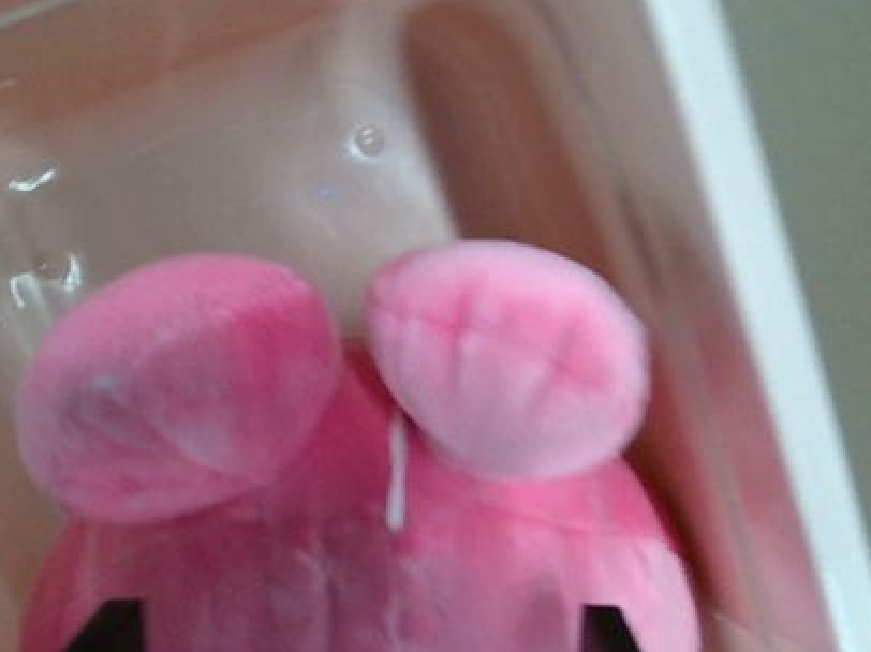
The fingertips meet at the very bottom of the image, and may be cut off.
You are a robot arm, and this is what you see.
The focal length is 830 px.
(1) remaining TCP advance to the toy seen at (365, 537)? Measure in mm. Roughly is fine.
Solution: Estimated 13 mm.
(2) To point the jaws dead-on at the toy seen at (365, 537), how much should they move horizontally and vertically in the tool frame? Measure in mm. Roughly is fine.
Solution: About 2 mm to the left and 15 mm up.
